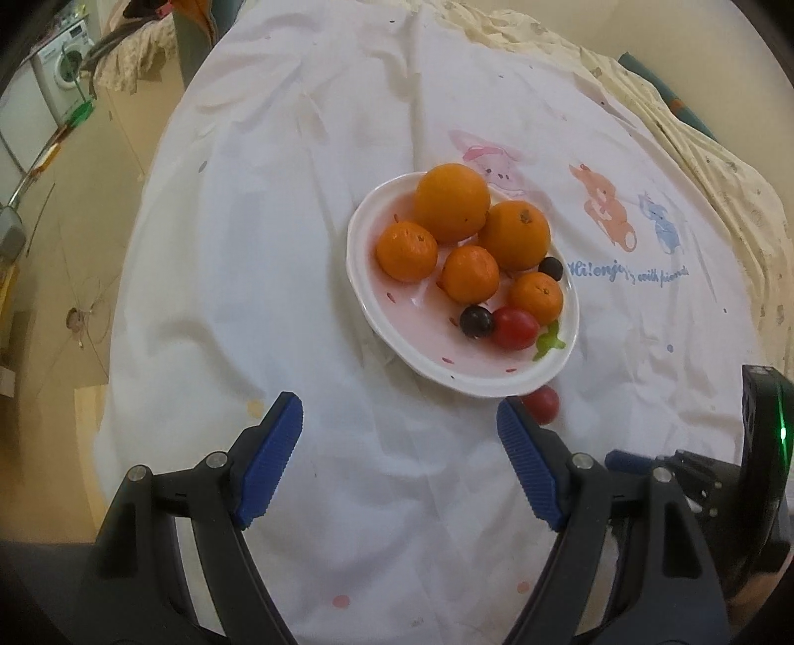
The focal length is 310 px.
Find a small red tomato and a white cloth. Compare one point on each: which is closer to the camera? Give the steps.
Small red tomato: pixel (516, 328), depth ~ 20.7 cm
White cloth: pixel (398, 509), depth ~ 15.8 cm
Compare the depths: 15.8 < 20.7
Closer to the camera: white cloth
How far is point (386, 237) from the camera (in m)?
0.204
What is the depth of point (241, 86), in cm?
22.6
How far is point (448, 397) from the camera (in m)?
0.195
